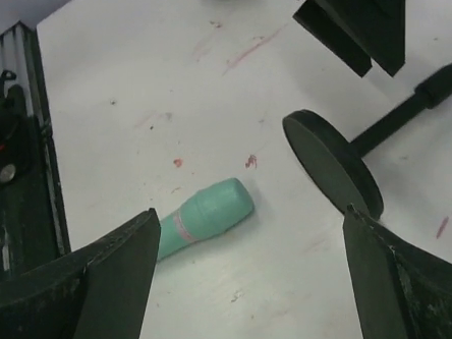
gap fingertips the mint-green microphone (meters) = 0.218
